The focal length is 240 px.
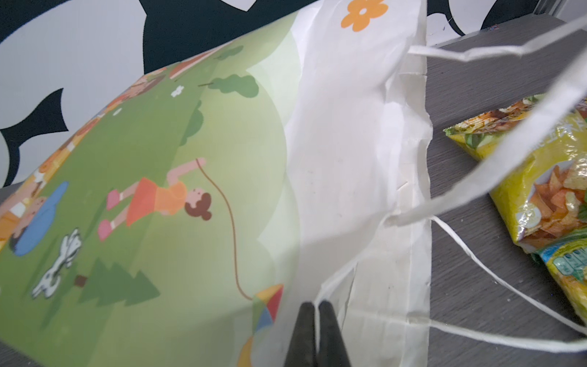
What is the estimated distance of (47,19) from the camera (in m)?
0.281

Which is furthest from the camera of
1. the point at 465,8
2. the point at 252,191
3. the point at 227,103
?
the point at 465,8

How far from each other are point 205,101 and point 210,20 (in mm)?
243

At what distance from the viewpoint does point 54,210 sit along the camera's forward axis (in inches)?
6.37

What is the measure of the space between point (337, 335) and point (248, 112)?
10.1 centimetres

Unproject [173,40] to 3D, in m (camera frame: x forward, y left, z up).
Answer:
(0.325, 0.153, 0.172)

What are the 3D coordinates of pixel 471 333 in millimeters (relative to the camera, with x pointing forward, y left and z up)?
(185, -142, -112)

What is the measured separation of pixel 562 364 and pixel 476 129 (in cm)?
20.1

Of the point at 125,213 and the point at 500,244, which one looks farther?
the point at 500,244

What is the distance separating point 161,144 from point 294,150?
0.076 metres

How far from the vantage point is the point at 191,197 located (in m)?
0.116

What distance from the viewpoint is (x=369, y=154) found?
103mm

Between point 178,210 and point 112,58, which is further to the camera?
point 112,58

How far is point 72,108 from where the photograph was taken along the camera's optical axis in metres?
0.346

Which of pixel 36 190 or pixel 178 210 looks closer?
pixel 178 210

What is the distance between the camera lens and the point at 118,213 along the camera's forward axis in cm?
13.2

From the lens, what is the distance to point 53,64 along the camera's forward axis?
0.309 m

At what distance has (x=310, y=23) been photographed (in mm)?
143

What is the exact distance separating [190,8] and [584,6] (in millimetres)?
694

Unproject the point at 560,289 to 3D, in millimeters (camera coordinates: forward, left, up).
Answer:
(189, -228, -85)

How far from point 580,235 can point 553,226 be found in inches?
0.70

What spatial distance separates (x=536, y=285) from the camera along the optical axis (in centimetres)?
19.4

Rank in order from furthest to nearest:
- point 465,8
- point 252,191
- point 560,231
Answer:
1. point 465,8
2. point 560,231
3. point 252,191
